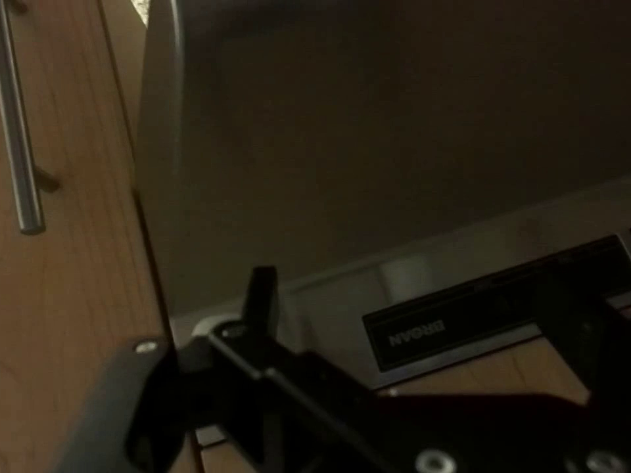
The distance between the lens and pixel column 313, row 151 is 0.184 m.
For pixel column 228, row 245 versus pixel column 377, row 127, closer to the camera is pixel column 377, row 127.
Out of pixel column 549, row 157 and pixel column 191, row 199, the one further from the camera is pixel column 549, row 157.
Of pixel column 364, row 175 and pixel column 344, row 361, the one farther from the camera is pixel column 344, row 361.
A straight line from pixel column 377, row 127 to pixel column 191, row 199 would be 0.077 m long.
